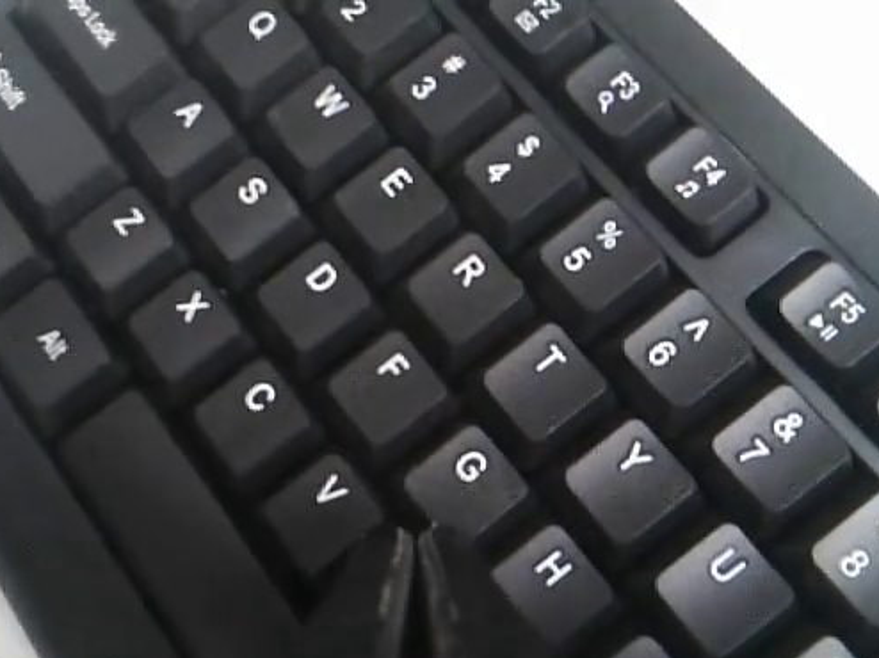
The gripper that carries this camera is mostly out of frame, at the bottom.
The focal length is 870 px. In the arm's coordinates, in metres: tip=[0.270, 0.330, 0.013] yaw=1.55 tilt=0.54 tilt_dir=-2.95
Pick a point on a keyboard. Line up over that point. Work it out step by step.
Keyboard: at (232, 285)
Going straight down, the gripper lands at: (417, 633)
Offset right in the image: about -0.031 m
Offset up in the image: about 0.053 m
Image right, in the arm's axes = (cos(yaw), sin(yaw)) = (cos(1.55), sin(1.55)) = (0.021, 1.000)
Image up, in the arm's axes = (-sin(yaw), cos(yaw)) = (-1.000, 0.021)
Move = offset right * image right + offset up * image up = -0.031 * (0.021, 1.000) + 0.053 * (-1.000, 0.021) = (-0.054, -0.030) m
Target = tip + move = (0.270, 0.330) + (-0.054, -0.030) = (0.216, 0.300) m
Length of the move = sqrt((-0.054)^2 + (-0.030)^2) = 0.062 m
Lined up before moving (within 0.02 m)? 0.062 >= 0.02, so no
